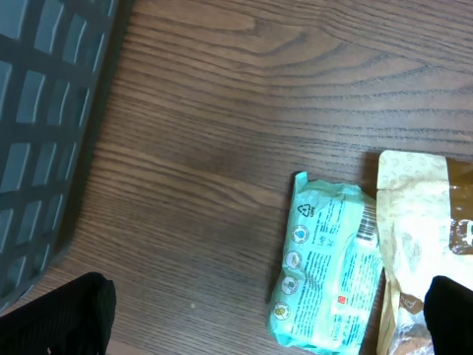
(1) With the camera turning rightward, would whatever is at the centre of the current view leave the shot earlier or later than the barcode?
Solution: Earlier
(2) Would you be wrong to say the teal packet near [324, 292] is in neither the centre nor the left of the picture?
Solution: No
